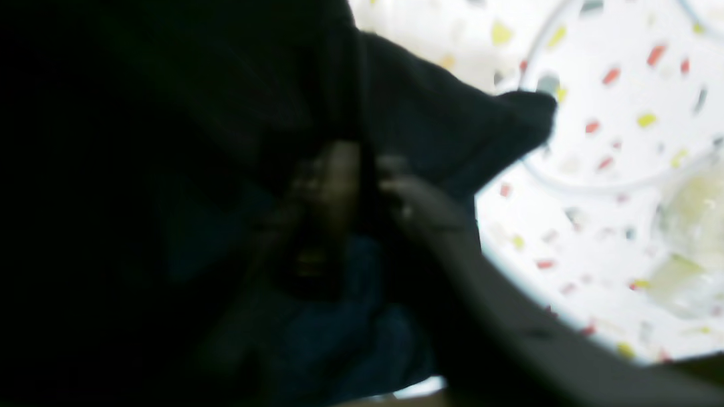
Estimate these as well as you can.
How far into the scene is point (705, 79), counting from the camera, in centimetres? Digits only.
19.0
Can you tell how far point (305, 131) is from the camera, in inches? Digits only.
6.3
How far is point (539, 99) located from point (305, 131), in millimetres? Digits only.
111
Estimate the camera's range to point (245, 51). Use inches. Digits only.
5.7
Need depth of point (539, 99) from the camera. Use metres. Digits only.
0.174
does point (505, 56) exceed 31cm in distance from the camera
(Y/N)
N
